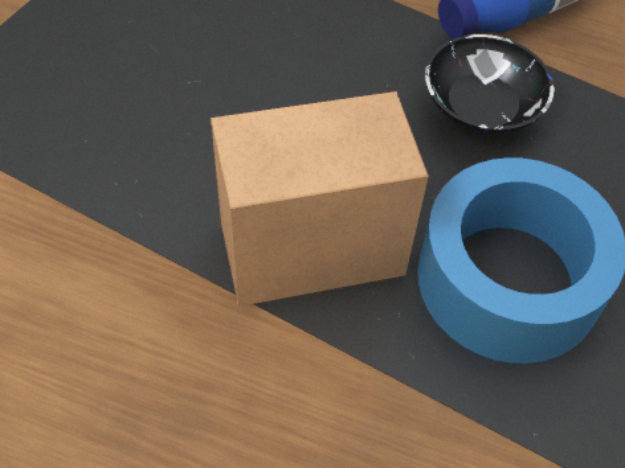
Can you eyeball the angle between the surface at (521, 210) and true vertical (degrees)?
Around 0°.
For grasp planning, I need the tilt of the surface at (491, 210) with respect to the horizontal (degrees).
Around 90°.
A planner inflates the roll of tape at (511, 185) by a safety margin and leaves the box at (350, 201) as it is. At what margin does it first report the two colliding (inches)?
Around 0.3 inches.
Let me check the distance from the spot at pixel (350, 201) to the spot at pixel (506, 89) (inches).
Around 8.4 inches.
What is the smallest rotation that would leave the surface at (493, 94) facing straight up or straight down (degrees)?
Around 0°.
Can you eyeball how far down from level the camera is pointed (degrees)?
Around 56°.
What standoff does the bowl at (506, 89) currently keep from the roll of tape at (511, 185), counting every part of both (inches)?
Around 1.6 inches.
